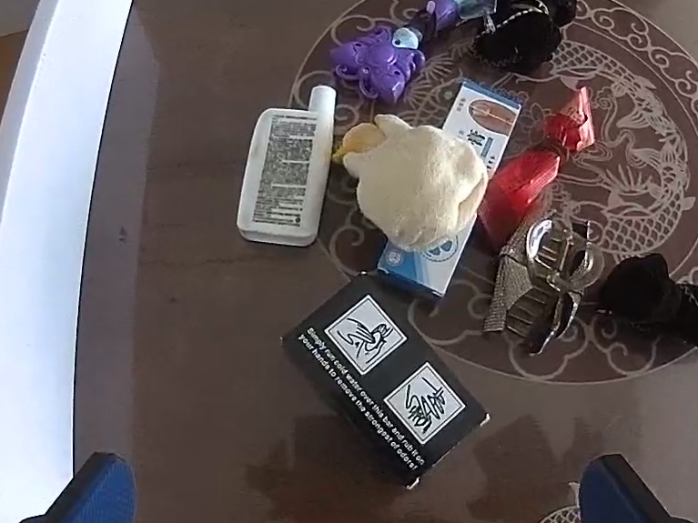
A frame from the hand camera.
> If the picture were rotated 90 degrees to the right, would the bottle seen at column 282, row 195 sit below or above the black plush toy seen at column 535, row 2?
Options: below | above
above
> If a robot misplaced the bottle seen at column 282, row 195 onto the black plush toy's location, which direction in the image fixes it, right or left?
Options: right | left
left
